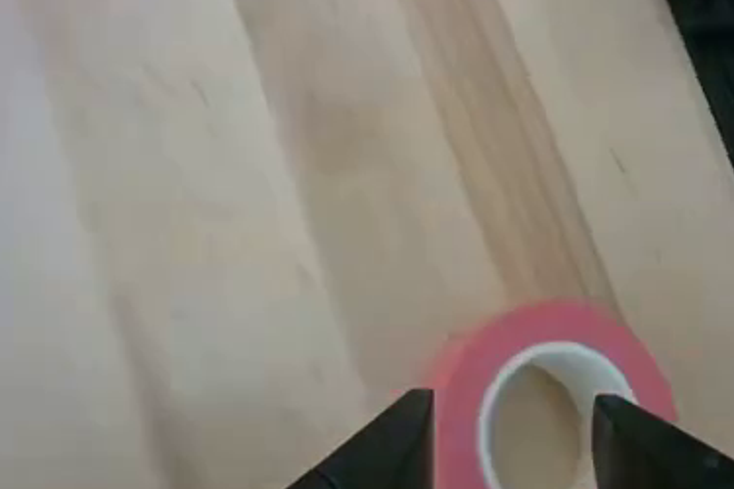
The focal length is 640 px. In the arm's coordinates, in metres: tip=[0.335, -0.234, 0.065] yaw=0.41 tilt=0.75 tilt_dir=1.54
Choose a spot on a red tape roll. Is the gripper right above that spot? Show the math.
Red tape roll: at (554, 335)
Spot straight below the gripper: (461, 437)
Error right in the image ~ 0.022 m
Error up in the image ~ 0.023 m
Image right, in the arm's axes = (cos(yaw), sin(yaw)) = (cos(0.41), sin(0.41)) = (0.917, 0.399)
Image up, in the arm's axes = (-sin(yaw), cos(yaw)) = (-0.399, 0.917)
Move = error right * image right + error up * image up = 0.022 * (0.917, 0.399) + 0.023 * (-0.399, 0.917) = (0.011, 0.030) m
Goal = tip + move = (0.335, -0.234) + (0.011, 0.030) = (0.346, -0.204) m
Length of the move = sqrt(0.011**2 + 0.030**2) = 0.032 m
Lined up (within 0.02 m)? 0.032 >= 0.02, so no
